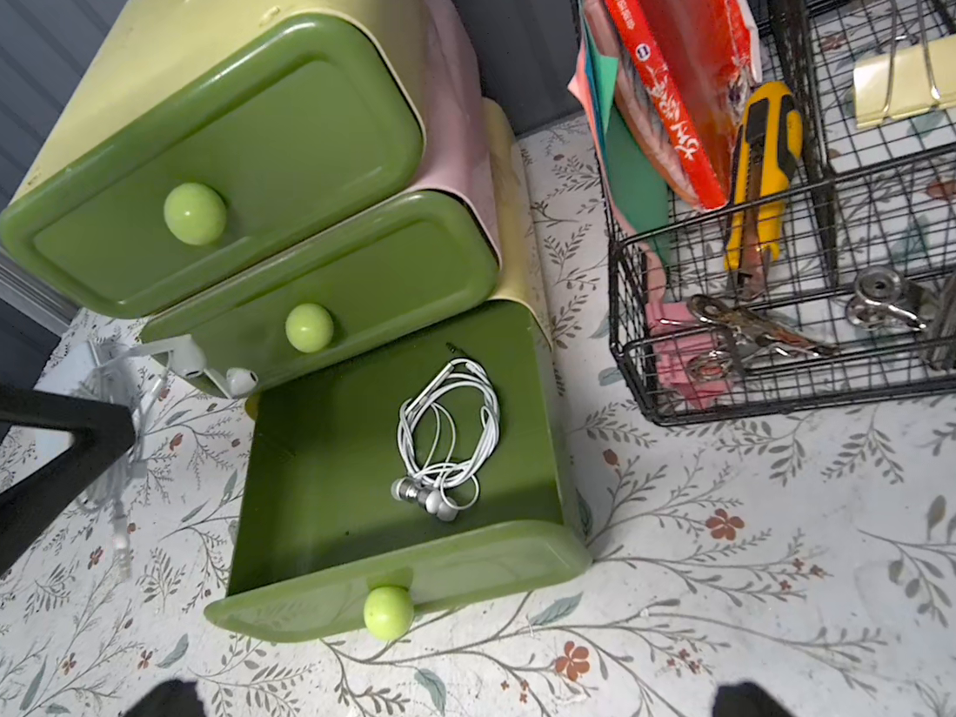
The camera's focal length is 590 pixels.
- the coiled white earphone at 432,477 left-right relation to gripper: left
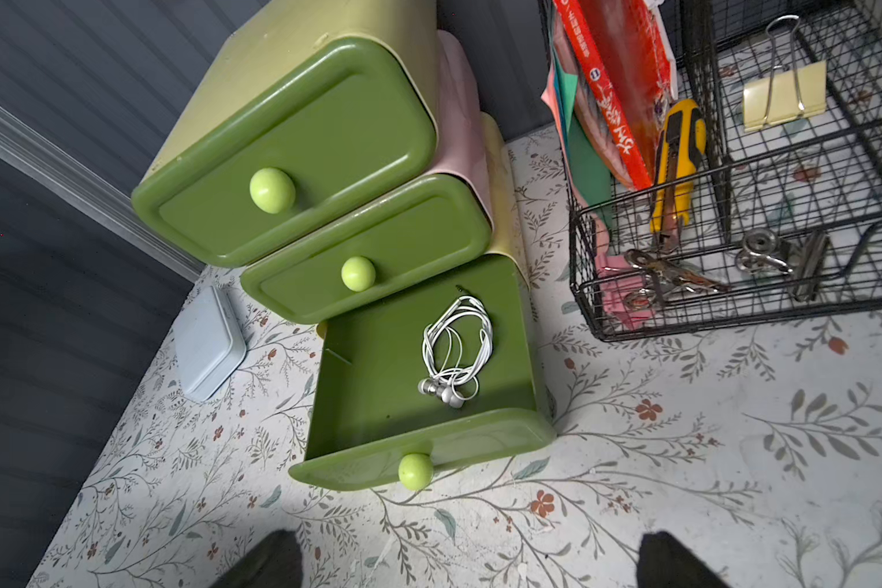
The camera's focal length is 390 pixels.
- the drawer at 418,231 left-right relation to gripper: left
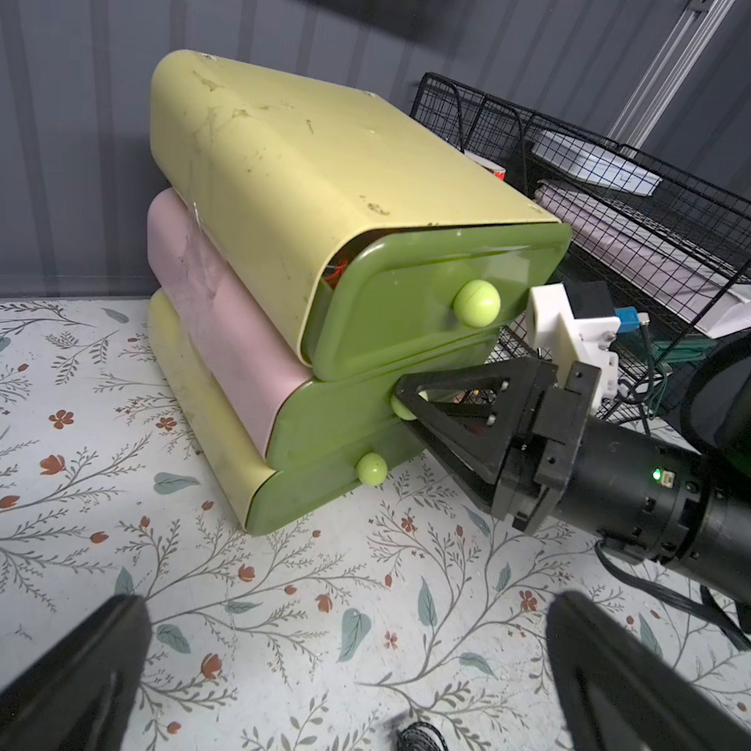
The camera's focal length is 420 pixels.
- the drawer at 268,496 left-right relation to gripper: left
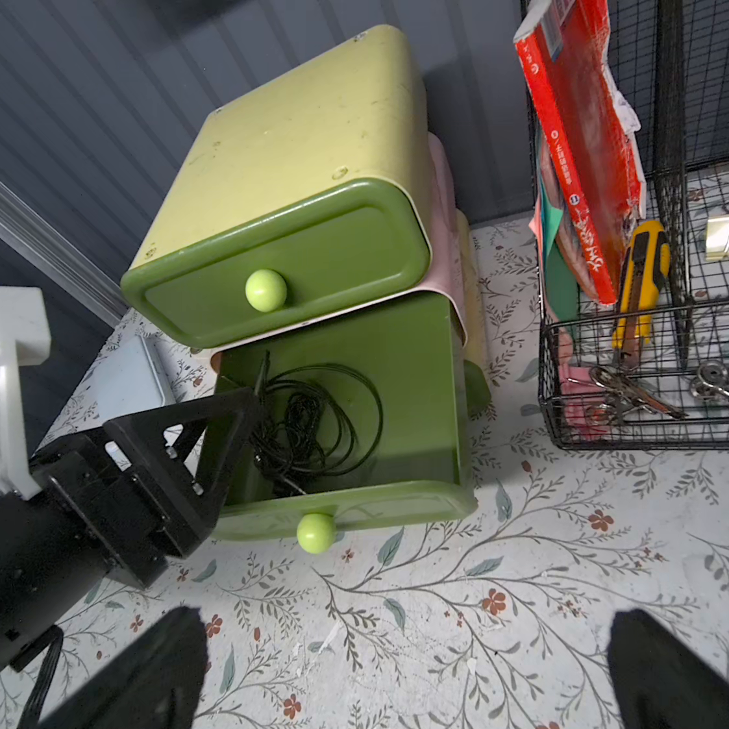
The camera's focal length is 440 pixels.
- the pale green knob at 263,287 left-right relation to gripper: left
